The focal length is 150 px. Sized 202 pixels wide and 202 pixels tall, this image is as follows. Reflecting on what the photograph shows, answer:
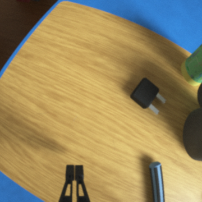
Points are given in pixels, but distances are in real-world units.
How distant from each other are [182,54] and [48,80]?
252mm

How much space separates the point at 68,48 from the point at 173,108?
19.8 centimetres

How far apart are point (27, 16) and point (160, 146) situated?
1.57 meters

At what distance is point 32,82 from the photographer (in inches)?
8.30

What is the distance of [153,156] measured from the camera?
0.652 ft

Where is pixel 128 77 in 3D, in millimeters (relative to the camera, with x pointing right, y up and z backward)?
(44, 37, -227)

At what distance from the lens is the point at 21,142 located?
0.19 m

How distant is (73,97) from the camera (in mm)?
211

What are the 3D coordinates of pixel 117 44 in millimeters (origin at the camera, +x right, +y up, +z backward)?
(31, 97, -242)

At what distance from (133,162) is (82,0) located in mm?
329

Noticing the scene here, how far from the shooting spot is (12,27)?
113.4cm

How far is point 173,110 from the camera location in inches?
8.67

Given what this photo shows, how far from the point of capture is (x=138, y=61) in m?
0.24

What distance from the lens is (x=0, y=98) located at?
0.20 m

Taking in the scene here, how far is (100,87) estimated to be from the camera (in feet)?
0.72

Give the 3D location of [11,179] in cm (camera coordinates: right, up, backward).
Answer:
(-13.0, -12.2, -16.9)
